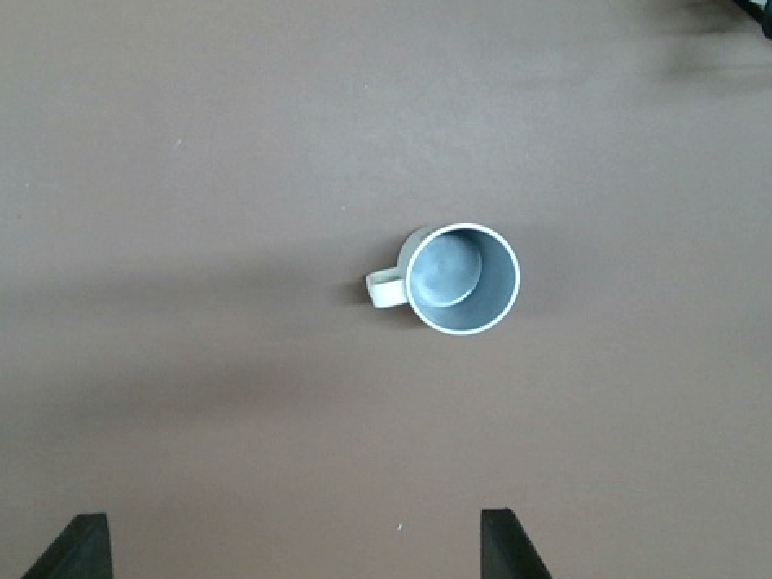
Q1. How far apart sideways are the gripper tips and the cup @ (456,273), and in what direction?
A1. Right by 4.6 inches

Q2. How far does the camera sit from the cup @ (456,273)?
A2. 21.6 inches

Q3. how far up or down should you move the gripper, in its own frame, to line up on the cup @ (456,273)?
A3. Up by 1.2 inches

